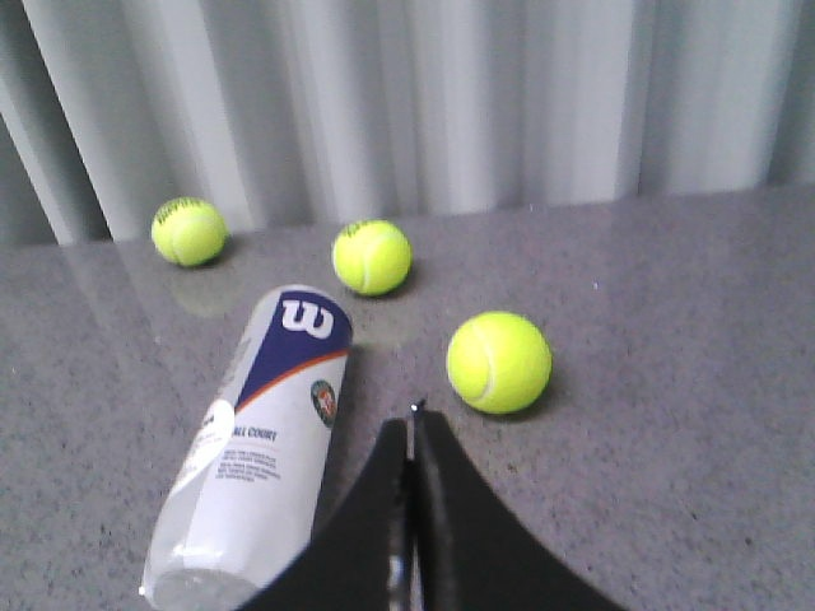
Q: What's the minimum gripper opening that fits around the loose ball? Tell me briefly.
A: The loose ball has a width of 6.7 centimeters.
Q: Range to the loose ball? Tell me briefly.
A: From the lens, the loose ball is about 38.1 centimeters away.
